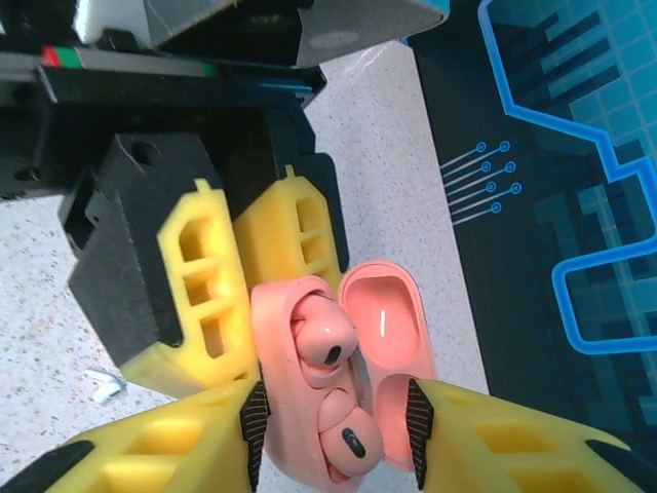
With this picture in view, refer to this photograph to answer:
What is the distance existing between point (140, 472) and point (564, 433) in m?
0.07

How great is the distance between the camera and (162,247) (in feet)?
0.29

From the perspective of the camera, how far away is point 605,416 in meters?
0.53

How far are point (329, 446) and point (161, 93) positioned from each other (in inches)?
3.80

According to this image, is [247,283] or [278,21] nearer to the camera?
[278,21]

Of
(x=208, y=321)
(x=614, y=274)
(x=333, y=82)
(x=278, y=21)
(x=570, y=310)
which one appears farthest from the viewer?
(x=333, y=82)

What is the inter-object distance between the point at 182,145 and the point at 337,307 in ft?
0.18

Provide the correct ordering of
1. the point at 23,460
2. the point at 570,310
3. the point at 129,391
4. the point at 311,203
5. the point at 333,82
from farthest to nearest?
the point at 333,82
the point at 570,310
the point at 129,391
the point at 23,460
the point at 311,203

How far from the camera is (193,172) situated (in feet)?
0.32

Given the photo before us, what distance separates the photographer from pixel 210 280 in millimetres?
101

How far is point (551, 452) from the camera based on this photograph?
0.195 ft

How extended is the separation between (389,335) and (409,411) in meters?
0.02

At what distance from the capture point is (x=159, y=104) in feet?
0.31

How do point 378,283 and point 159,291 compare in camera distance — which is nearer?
point 159,291

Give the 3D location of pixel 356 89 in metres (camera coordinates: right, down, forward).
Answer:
(0.044, -0.265, 0.662)

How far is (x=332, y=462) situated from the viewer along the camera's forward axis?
4.04 inches

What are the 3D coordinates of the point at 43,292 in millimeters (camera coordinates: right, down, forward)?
(-241, 35, 334)

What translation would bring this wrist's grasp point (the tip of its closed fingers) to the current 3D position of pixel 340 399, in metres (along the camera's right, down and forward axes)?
(0.001, 0.004, 0.012)

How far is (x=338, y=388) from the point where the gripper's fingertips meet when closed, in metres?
0.01

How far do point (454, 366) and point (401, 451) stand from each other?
0.55 meters

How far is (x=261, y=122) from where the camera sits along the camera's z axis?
118 mm

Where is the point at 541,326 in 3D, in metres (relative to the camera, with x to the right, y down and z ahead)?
(0.315, 0.112, 0.595)

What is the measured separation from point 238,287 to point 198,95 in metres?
0.05

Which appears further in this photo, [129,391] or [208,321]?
[129,391]

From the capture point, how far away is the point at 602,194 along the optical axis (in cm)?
54.1

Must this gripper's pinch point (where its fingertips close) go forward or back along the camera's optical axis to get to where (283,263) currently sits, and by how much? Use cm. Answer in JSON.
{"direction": "forward", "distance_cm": 2.8}

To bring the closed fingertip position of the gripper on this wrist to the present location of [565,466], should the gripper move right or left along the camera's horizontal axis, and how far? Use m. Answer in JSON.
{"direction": "right", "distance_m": 0.032}
